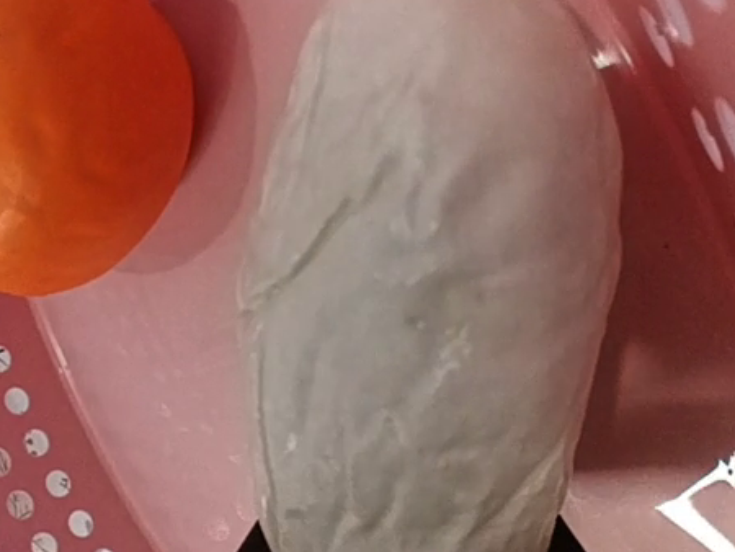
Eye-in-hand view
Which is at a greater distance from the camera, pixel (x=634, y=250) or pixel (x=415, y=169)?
pixel (x=634, y=250)
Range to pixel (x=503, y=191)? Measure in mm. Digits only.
62
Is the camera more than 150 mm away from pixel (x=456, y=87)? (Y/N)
N
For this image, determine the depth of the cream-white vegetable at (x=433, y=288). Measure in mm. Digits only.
62
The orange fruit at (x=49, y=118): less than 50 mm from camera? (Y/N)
N
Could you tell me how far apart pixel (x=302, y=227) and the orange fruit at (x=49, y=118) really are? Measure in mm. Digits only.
48
